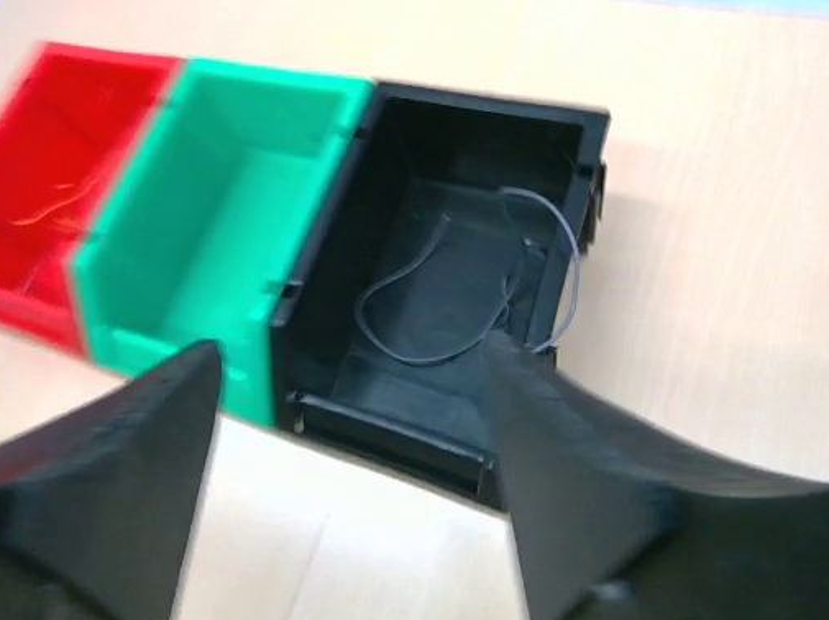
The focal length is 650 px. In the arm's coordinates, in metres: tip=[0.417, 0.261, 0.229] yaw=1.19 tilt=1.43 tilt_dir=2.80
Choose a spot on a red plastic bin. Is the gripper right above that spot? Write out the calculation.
Red plastic bin: at (13, 217)
Spot straight below the gripper: (458, 497)
Gap right in the picture ≈ -0.269 m
Gap up in the picture ≈ 0.183 m
Picture right, in the arm's axes = (cos(yaw), sin(yaw)) = (cos(1.19), sin(1.19)) = (0.372, 0.928)
Picture up, in the arm's axes = (-sin(yaw), cos(yaw)) = (-0.928, 0.372)
Move = gap right * picture right + gap up * picture up = -0.269 * (0.372, 0.928) + 0.183 * (-0.928, 0.372) = (-0.270, -0.182) m
Target = tip + move = (0.417, 0.261) + (-0.270, -0.182) = (0.147, 0.079) m
Distance to move = sqrt((-0.270)^2 + (-0.182)^2) = 0.326 m
Lined up (within 0.02 m)? 0.326 >= 0.02, so no
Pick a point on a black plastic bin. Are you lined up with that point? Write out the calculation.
Black plastic bin: at (432, 156)
Spot straight below the gripper: (458, 497)
Gap right in the picture ≈ 0.000 m
Gap up in the picture ≈ 0.183 m
Picture right, in the arm's axes = (cos(yaw), sin(yaw)) = (cos(1.19), sin(1.19)) = (0.372, 0.928)
Picture up, in the arm's axes = (-sin(yaw), cos(yaw)) = (-0.928, 0.372)
Move = gap right * picture right + gap up * picture up = 0.000 * (0.372, 0.928) + 0.183 * (-0.928, 0.372) = (-0.170, 0.068) m
Target = tip + move = (0.417, 0.261) + (-0.170, 0.068) = (0.247, 0.329) m
Distance to move = sqrt((-0.170)^2 + 0.068^2) = 0.183 m
Lined up (within 0.02 m)? 0.183 >= 0.02, so no
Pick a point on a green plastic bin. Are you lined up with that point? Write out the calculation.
Green plastic bin: at (184, 261)
Spot straight below the gripper: (458, 497)
Gap right in the picture ≈ -0.161 m
Gap up in the picture ≈ 0.151 m
Picture right, in the arm's axes = (cos(yaw), sin(yaw)) = (cos(1.19), sin(1.19)) = (0.372, 0.928)
Picture up, in the arm's axes = (-sin(yaw), cos(yaw)) = (-0.928, 0.372)
Move = gap right * picture right + gap up * picture up = -0.161 * (0.372, 0.928) + 0.151 * (-0.928, 0.372) = (-0.200, -0.093) m
Target = tip + move = (0.417, 0.261) + (-0.200, -0.093) = (0.217, 0.168) m
Distance to move = sqrt((-0.200)^2 + (-0.093)^2) = 0.221 m
Lined up (within 0.02 m)? 0.221 >= 0.02, so no
